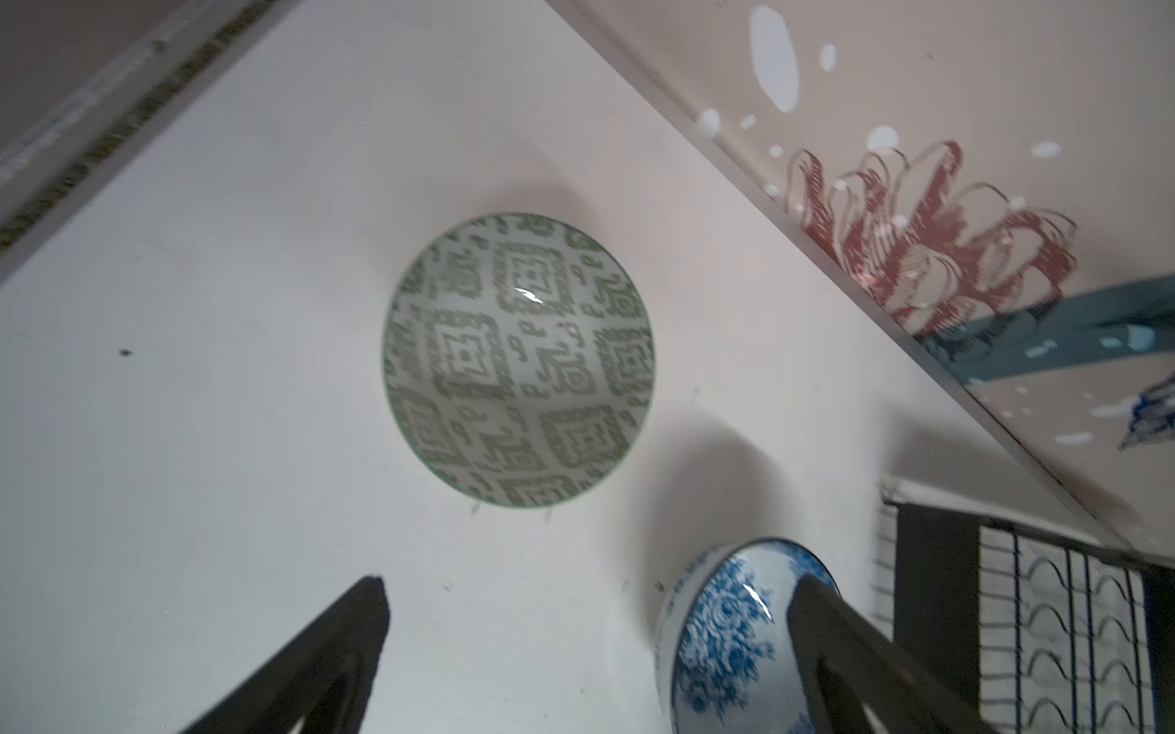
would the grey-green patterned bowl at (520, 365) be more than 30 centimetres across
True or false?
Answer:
False.
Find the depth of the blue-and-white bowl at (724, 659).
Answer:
24.8 centimetres.
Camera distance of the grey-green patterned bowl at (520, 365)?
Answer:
22.7 centimetres.
